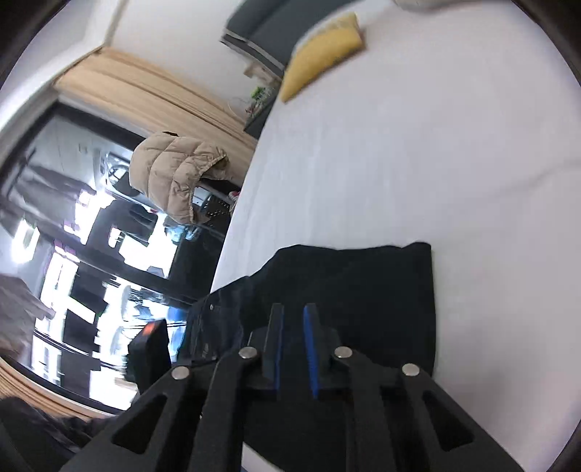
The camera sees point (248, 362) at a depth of 7.5 cm.
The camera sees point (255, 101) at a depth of 172.2 cm.
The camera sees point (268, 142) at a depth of 75.4 cm.
